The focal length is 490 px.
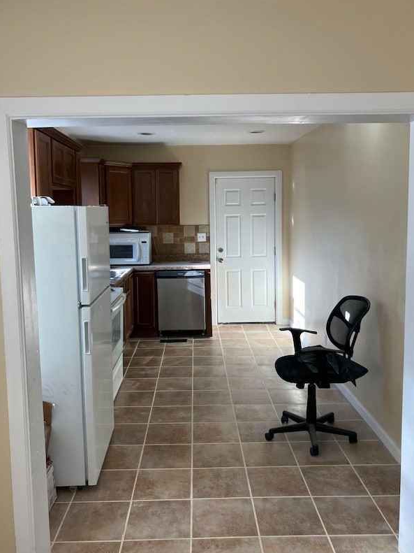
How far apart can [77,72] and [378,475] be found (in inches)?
105

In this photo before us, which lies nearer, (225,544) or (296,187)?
(225,544)

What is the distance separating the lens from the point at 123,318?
17.7 feet

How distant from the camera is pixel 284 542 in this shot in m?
2.34

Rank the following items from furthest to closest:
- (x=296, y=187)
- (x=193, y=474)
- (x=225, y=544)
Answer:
1. (x=296, y=187)
2. (x=193, y=474)
3. (x=225, y=544)

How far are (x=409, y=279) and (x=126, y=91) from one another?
138 cm

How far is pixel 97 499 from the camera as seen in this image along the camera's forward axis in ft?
8.98

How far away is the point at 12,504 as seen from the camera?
6.74 feet

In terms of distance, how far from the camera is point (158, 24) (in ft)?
6.09

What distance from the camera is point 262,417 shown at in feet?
12.3

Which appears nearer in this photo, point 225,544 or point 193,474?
point 225,544

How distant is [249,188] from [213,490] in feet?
14.3

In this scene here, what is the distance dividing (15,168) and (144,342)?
409cm

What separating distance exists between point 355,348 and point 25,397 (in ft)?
8.79

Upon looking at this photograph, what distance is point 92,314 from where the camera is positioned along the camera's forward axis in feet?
9.01

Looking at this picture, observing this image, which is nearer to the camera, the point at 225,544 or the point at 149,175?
the point at 225,544

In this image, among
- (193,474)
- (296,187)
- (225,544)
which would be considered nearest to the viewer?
(225,544)

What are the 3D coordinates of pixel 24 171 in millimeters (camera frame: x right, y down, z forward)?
(-739, -425, 2002)

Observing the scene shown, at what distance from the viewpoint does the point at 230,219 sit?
649 centimetres

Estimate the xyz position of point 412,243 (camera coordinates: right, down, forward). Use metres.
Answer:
(0.86, -0.14, 2.05)

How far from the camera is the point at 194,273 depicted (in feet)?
19.2

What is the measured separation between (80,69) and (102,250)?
1.34 m

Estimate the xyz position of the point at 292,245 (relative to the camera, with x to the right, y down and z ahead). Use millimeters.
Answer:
(1090, -393, 6300)
